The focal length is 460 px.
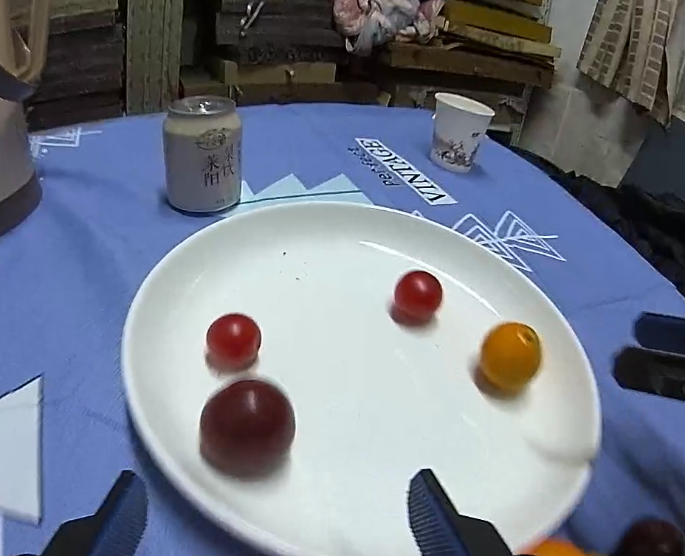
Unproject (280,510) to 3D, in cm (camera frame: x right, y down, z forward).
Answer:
(-2.3, 9.4, 16.5)

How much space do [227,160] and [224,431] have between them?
0.804 feet

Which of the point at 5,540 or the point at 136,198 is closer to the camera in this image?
the point at 5,540

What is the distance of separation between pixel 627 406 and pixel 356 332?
0.663ft

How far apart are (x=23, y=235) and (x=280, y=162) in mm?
267

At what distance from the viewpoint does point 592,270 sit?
1.335 ft

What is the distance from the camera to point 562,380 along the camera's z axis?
242 millimetres

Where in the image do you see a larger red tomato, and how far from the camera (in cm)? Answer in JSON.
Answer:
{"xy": [418, 295], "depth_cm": 26.8}

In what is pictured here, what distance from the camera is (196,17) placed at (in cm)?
125.9

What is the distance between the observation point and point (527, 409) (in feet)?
0.783

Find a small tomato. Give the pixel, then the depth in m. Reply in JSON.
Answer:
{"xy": [233, 339], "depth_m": 0.215}

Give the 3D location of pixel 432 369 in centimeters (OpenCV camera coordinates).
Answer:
(5.2, 5.1, 25.4)

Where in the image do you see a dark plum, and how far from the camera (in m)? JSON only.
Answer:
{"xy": [248, 426], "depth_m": 0.165}

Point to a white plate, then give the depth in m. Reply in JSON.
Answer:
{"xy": [351, 470], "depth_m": 0.192}

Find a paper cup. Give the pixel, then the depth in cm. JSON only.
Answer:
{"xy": [458, 142], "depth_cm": 51.3}

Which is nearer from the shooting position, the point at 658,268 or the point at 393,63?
the point at 658,268

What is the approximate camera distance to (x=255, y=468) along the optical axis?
0.172 meters

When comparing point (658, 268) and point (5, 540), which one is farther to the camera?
point (658, 268)

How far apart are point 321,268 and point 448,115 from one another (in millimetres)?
302

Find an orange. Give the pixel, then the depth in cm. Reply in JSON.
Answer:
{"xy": [510, 356], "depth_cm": 23.0}

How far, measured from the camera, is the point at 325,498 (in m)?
0.178

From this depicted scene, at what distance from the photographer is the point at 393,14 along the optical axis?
1.236 m

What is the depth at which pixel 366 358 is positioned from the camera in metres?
0.251
